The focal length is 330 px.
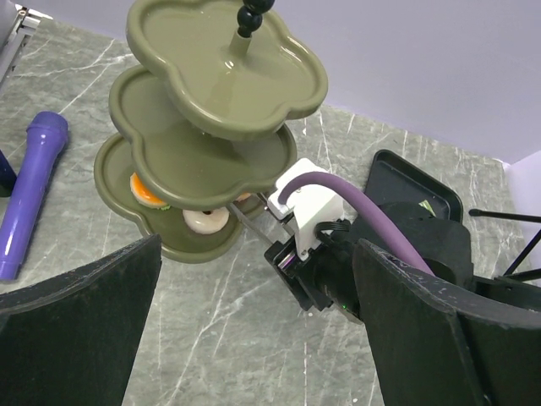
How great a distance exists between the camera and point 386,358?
10.5 centimetres

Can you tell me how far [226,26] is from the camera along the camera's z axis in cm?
34.7

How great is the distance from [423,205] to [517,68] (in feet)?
1.031

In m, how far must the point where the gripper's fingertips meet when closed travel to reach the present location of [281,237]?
0.419

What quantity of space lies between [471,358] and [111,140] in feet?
1.739

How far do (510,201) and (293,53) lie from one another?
774 mm

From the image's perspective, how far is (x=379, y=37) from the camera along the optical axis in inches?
23.21

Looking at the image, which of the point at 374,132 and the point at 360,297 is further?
the point at 374,132

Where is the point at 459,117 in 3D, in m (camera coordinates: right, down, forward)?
(0.440, -0.204, 0.760)

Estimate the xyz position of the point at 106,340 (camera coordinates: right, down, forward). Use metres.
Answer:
(-0.050, 0.041, 0.100)

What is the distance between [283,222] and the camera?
0.282 metres

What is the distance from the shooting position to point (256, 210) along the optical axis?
1.828ft

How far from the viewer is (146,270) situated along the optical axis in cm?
13.2

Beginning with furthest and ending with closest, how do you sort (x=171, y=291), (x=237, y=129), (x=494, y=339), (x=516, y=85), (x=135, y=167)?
1. (x=516, y=85)
2. (x=171, y=291)
3. (x=135, y=167)
4. (x=237, y=129)
5. (x=494, y=339)

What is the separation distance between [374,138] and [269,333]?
1.604ft

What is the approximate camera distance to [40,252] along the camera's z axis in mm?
429

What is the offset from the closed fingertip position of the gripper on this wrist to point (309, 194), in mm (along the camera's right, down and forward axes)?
(39, -27, 121)

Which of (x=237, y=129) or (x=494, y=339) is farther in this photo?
(x=237, y=129)

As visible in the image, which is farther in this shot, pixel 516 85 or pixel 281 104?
pixel 516 85

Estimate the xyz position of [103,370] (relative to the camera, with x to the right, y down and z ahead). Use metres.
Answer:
(-0.050, 0.050, 0.099)

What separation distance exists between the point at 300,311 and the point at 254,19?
16.25 inches

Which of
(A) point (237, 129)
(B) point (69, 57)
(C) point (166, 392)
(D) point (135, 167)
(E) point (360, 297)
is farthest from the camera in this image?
(B) point (69, 57)

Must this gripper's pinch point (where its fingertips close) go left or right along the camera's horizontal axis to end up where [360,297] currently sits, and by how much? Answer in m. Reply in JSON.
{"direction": "right", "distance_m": 0.043}

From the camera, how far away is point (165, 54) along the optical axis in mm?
294

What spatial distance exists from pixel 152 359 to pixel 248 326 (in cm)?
13.8

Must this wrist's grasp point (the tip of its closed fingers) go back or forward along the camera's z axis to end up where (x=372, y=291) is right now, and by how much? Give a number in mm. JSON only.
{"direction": "back", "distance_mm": 30}

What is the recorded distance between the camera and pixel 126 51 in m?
0.599
